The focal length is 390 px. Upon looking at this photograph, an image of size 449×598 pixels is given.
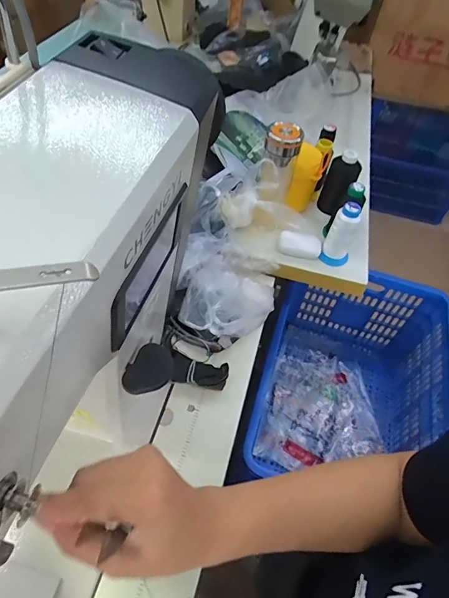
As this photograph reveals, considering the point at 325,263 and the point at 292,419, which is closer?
the point at 325,263

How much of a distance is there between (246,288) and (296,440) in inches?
21.72

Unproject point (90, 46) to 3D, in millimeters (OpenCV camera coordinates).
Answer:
(-114, -215, 335)

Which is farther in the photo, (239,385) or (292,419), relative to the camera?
(292,419)

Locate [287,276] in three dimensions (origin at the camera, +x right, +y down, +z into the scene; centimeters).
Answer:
(12.3, -4.4, 76.6)

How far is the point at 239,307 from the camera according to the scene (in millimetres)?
652

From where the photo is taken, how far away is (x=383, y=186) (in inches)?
73.69

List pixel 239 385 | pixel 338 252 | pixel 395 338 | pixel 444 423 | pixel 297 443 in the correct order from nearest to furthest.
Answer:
pixel 239 385, pixel 338 252, pixel 444 423, pixel 297 443, pixel 395 338

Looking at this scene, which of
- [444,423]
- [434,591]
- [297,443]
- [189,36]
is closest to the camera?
[434,591]

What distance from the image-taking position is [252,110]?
954mm

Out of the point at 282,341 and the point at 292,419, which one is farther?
the point at 282,341

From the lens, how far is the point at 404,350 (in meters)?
1.189

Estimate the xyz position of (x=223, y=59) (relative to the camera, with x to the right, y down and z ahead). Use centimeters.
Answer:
(-0.3, -71.9, 118.1)

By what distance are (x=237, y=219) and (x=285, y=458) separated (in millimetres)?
628

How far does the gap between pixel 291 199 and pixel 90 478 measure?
74.7cm

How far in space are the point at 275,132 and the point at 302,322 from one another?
2.328ft

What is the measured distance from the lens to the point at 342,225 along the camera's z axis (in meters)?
0.696

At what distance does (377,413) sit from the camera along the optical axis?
1097 millimetres

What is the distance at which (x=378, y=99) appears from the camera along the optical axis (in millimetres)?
1666

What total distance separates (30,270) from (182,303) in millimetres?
485

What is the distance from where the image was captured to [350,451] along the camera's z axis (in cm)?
103.3

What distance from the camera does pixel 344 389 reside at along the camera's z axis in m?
1.129

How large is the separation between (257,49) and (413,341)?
95.9 cm
